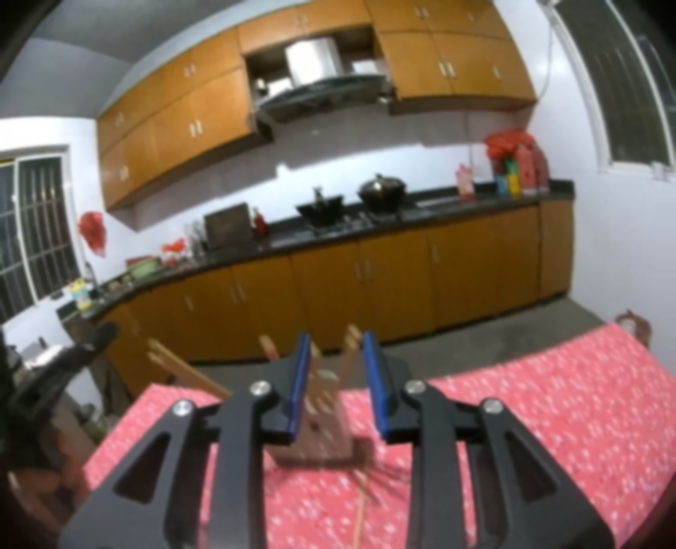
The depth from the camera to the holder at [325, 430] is twenty-seven centimetres.
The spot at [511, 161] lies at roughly one hundred forty-six centimetres from the camera.
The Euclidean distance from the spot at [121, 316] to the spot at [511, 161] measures two hundred ninety-two centimetres.
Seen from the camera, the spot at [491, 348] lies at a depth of one hundred twenty-seven centimetres.
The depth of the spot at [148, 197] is one hundred ninety-one centimetres.
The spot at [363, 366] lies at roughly one hundred forty-five centimetres from the camera.
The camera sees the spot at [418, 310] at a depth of one hundred forty-eight centimetres.
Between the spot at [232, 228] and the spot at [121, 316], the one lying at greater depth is the spot at [232, 228].
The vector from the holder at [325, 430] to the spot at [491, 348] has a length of one hundred thirty-seven centimetres.
